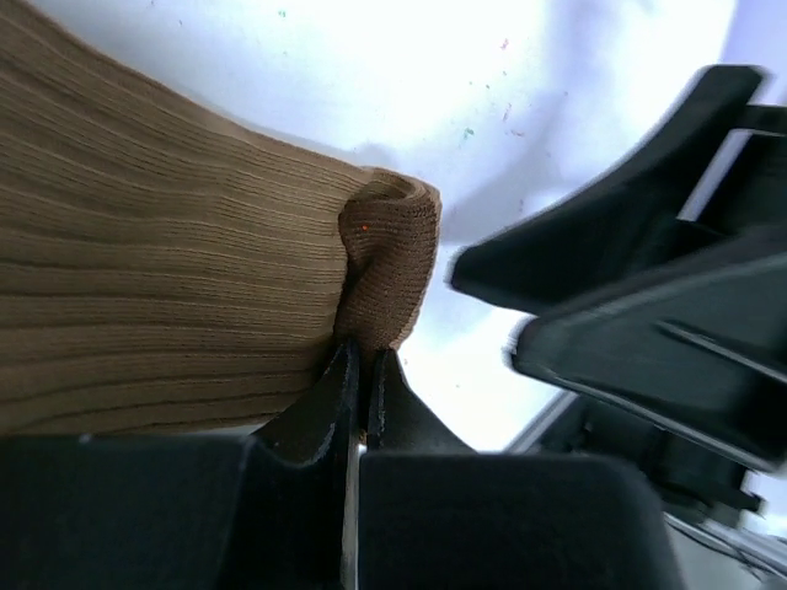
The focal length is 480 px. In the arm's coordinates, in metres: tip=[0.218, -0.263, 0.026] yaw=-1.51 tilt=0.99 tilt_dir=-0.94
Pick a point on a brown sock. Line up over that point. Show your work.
Brown sock: at (181, 246)
Where the gripper would land: (332, 338)
Error right in the picture ≈ -0.046 m
Error up in the picture ≈ 0.043 m
Picture right, in the arm's axes = (cos(yaw), sin(yaw)) = (cos(-1.51), sin(-1.51)) = (0.061, -0.998)
Picture up, in the arm's axes = (-sin(yaw), cos(yaw)) = (0.998, 0.061)
Move = error right · picture right + error up · picture up = -0.046 · (0.061, -0.998) + 0.043 · (0.998, 0.061) = (0.040, 0.049) m
New position = tip + move = (0.218, -0.263) + (0.040, 0.049) = (0.258, -0.214) m
Length of the move = √(0.040² + 0.049²) = 0.063 m
Already lined up (within 0.02 m)? 0.063 ≥ 0.02, so no
